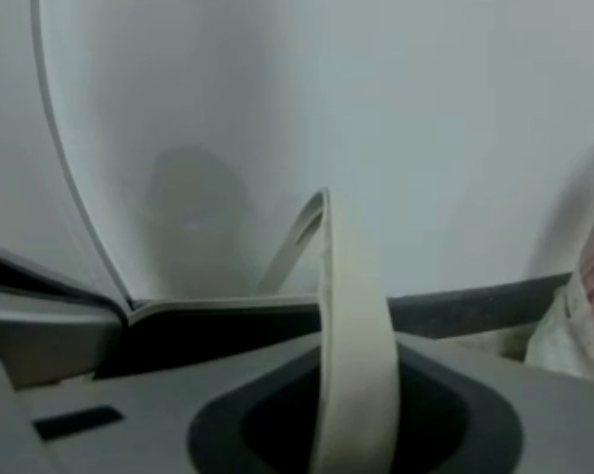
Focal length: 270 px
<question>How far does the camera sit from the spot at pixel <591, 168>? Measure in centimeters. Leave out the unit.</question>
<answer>19.3</answer>
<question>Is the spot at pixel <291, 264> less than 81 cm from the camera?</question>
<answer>yes</answer>
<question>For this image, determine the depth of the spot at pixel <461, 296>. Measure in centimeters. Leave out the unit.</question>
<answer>32.4</answer>
